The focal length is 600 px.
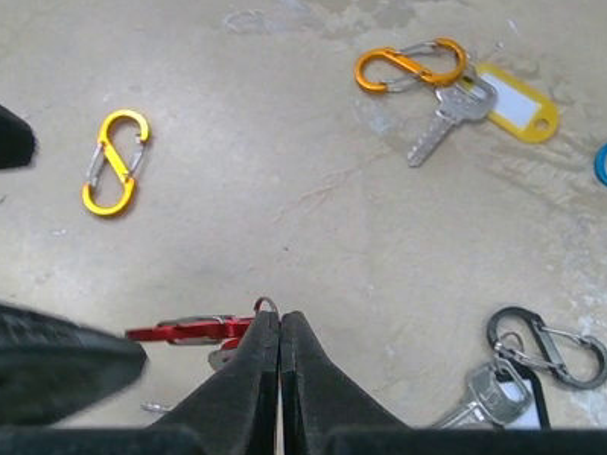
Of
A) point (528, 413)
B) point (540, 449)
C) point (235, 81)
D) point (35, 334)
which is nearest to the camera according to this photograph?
point (540, 449)

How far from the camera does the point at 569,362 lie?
248 millimetres

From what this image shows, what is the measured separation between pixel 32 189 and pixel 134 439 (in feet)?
0.88

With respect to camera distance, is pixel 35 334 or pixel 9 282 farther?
pixel 9 282

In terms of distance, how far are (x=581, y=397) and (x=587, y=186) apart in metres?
0.09

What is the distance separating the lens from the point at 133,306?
25.6 cm

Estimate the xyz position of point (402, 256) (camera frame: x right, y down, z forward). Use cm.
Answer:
(4.3, 1.3, 26.2)

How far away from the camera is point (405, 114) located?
0.28 m

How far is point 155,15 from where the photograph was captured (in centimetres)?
29.8

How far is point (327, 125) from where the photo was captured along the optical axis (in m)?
0.28

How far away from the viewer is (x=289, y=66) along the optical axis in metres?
0.29

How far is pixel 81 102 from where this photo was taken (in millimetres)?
284

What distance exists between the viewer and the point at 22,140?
0.15 meters

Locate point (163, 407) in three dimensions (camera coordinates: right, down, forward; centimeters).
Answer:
(-5.8, 7.5, 24.3)

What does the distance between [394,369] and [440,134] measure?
10.8 cm

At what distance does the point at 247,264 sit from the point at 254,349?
0.15 meters

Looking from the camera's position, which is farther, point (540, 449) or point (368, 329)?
point (368, 329)

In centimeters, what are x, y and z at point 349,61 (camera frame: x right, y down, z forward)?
(2.1, -7.9, 29.0)

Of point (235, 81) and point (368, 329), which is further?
point (235, 81)

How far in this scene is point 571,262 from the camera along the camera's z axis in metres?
0.26

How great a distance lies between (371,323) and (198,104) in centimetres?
13.0

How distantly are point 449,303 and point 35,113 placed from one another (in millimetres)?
211

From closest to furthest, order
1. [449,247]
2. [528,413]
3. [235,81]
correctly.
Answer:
[528,413]
[449,247]
[235,81]
